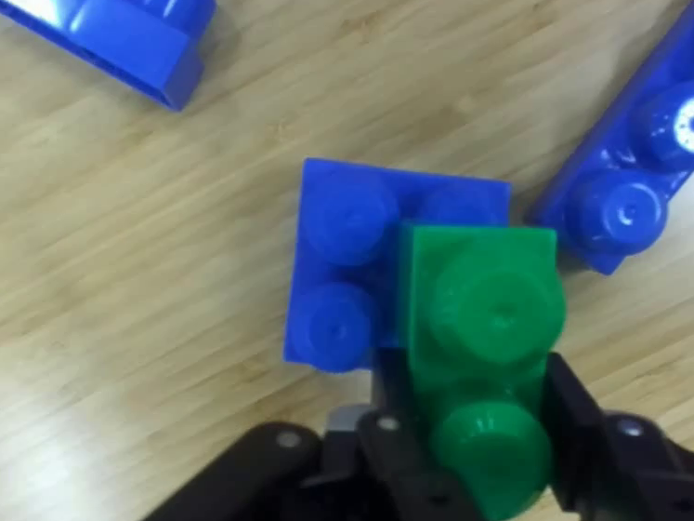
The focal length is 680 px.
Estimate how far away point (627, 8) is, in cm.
22.9
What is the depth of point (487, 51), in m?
0.231
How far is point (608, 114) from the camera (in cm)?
22.6
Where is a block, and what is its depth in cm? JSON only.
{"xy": [479, 285], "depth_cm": 14.1}
